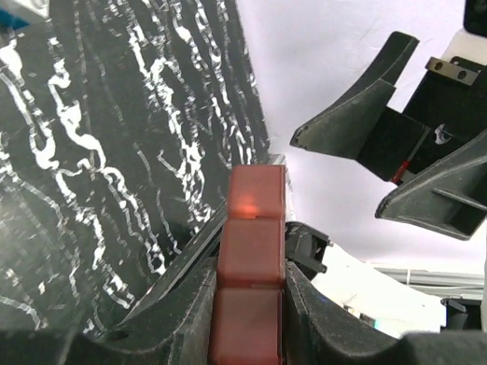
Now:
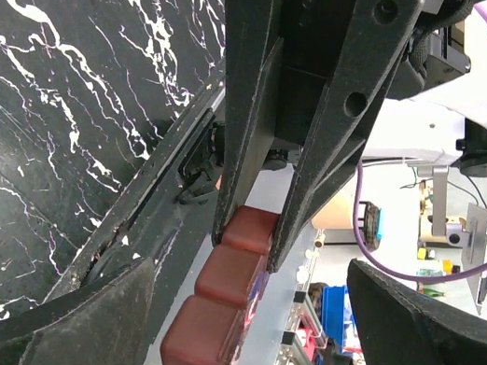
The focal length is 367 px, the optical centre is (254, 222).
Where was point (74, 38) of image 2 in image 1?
[118, 162]
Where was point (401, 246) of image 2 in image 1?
hidden
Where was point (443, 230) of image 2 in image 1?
hidden
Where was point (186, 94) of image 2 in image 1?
[207, 210]
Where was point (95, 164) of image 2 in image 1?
[113, 280]
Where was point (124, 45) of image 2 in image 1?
[160, 167]
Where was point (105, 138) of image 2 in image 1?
[128, 253]
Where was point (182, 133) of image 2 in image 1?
[198, 246]
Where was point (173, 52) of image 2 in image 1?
[202, 172]
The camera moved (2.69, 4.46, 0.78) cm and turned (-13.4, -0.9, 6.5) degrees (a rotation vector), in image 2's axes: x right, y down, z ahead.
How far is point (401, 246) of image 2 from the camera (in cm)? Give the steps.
In image 1: hidden, so can't triangulate
Estimated depth ≈ 275.4 cm
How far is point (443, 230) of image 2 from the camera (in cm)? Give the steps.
In image 1: hidden, so can't triangulate
Estimated depth ≈ 87.6 cm
